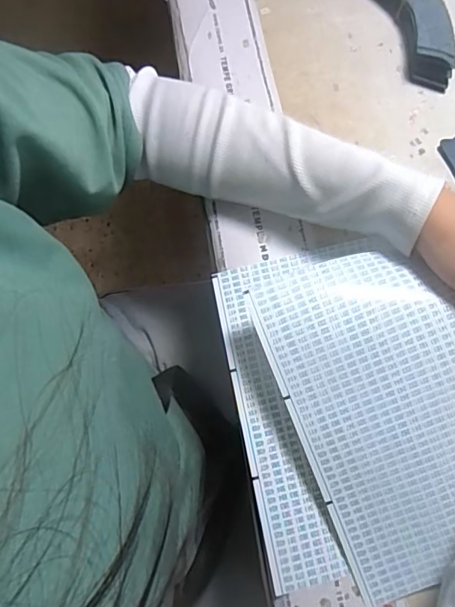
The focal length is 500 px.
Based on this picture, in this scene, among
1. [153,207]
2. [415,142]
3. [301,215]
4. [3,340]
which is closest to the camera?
[3,340]

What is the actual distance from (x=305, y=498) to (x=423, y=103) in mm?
308

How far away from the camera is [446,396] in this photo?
284mm

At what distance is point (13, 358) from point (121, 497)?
8.6 cm

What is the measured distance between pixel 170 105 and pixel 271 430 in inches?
8.90

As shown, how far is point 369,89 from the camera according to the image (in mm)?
379

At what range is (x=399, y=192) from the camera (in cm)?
27.2

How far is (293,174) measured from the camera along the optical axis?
0.305m

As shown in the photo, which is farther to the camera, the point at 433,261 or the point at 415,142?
the point at 415,142

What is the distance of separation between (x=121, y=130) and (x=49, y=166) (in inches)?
2.48

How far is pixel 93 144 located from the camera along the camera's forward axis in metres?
0.306

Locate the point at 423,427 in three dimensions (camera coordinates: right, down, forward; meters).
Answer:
(0.117, 0.072, 0.288)

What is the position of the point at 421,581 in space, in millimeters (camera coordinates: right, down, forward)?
(117, 164, 300)

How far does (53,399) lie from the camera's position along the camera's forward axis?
22.2cm

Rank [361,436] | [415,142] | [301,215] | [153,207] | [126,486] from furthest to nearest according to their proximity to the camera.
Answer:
[153,207], [415,142], [301,215], [361,436], [126,486]

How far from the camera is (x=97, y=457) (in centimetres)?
23.7

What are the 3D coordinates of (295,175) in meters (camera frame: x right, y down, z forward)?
(0.045, -0.082, 0.304)

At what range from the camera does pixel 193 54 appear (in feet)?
1.334

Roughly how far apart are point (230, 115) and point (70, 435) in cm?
21.2

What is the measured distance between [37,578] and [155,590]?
0.231ft

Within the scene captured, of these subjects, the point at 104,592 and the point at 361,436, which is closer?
the point at 104,592

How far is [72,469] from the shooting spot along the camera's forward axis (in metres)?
0.223

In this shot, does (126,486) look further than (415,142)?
No
